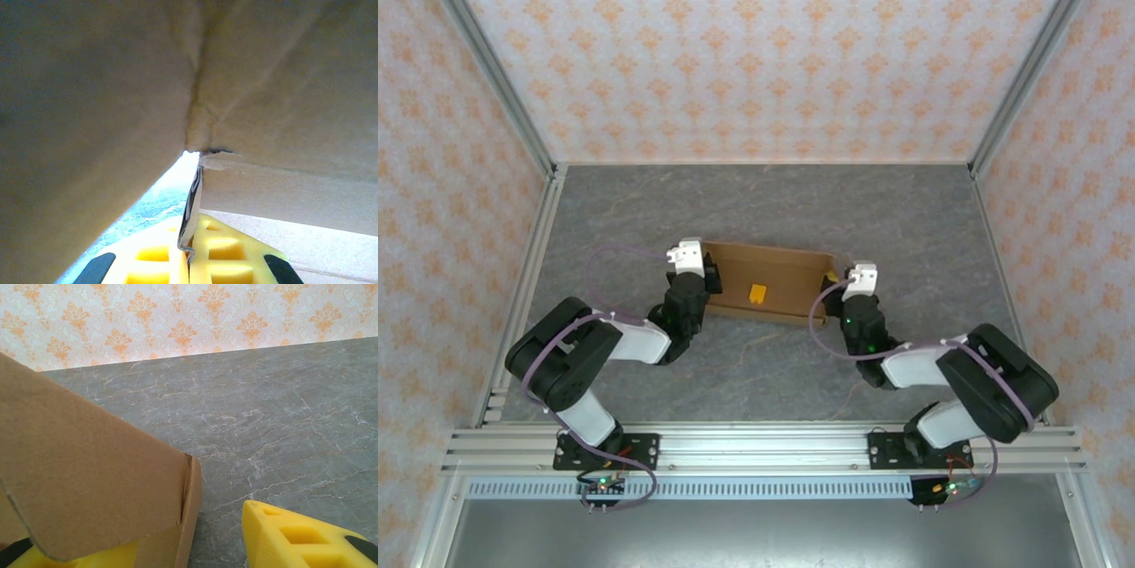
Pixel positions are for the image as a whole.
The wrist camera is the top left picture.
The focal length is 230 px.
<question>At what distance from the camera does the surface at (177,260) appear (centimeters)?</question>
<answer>From the viewpoint of this photo, the surface at (177,260) is 6.1 centimeters away.</answer>
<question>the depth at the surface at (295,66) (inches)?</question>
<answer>The surface at (295,66) has a depth from the camera of 2.8 inches.</answer>
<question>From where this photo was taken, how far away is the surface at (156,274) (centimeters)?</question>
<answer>The surface at (156,274) sits 5.9 centimeters from the camera.</answer>
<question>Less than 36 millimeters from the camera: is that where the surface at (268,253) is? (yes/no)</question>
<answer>No.</answer>
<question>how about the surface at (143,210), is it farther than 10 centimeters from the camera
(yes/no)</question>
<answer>Yes.</answer>
